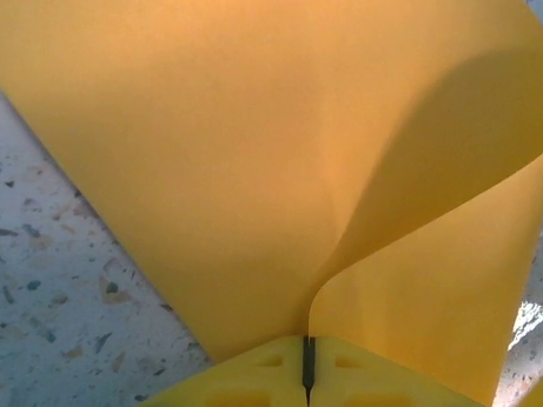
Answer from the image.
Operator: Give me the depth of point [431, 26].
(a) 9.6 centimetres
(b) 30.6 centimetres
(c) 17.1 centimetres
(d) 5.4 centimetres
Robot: (a)
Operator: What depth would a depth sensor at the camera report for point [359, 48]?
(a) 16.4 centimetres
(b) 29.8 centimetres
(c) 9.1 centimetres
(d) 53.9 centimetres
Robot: (c)
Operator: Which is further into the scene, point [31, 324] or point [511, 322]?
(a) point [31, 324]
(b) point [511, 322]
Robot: (b)
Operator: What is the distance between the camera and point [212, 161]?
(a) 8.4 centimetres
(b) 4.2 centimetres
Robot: (a)
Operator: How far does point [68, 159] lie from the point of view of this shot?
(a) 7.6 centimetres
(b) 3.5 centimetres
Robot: (a)
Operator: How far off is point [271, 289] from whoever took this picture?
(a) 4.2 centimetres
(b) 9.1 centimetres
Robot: (b)
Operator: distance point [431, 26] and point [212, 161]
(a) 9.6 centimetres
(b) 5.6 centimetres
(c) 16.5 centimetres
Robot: (b)
